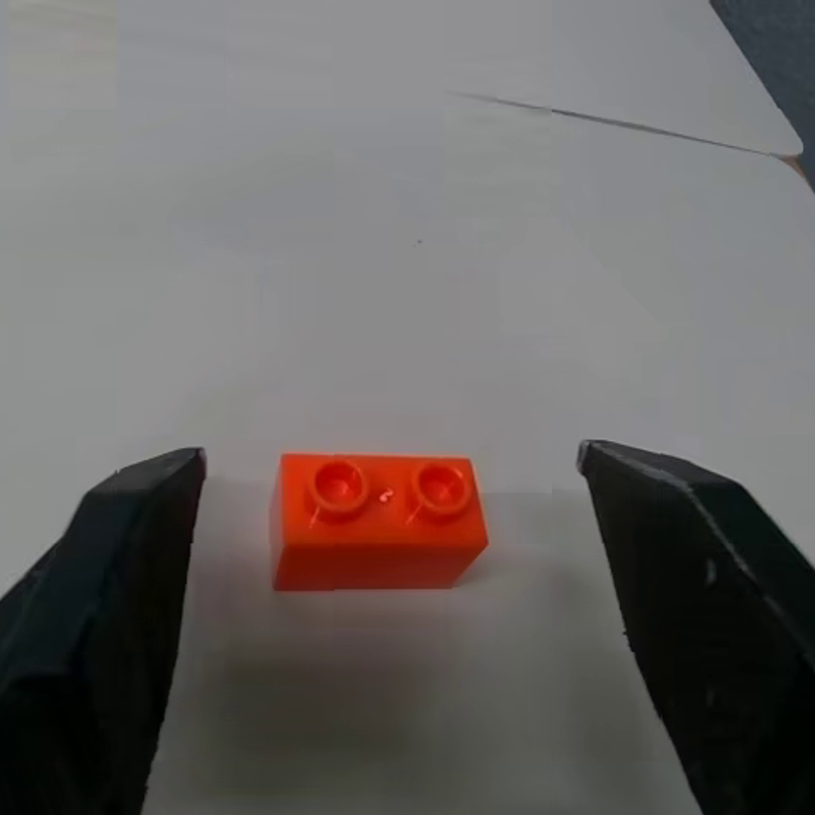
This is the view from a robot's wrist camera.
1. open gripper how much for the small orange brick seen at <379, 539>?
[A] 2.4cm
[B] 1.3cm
A
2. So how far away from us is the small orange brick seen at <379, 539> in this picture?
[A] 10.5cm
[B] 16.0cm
A
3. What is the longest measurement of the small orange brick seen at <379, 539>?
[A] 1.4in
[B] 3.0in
A
